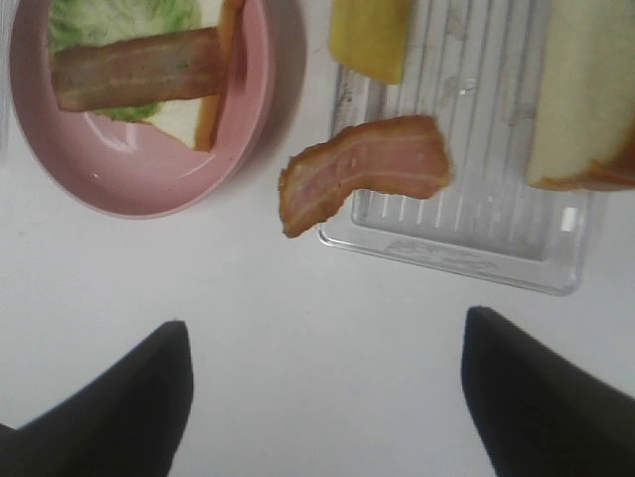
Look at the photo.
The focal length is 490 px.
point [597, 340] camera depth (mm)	280
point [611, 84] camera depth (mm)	172
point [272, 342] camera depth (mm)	343
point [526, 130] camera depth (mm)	283
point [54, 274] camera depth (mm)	399
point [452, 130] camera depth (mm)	295
